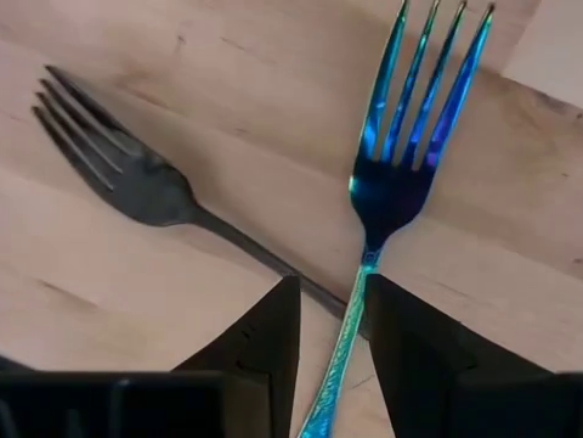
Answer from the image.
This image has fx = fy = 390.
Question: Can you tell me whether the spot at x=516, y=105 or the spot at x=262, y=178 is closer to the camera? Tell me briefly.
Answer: The spot at x=516, y=105 is closest.

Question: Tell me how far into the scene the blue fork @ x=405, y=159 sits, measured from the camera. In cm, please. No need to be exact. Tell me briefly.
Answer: I'd say 12 cm.

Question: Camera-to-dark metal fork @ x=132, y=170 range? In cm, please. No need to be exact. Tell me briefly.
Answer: Its depth is about 13 cm.

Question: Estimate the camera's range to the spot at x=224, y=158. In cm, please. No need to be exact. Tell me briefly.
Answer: Roughly 13 cm from the viewpoint.

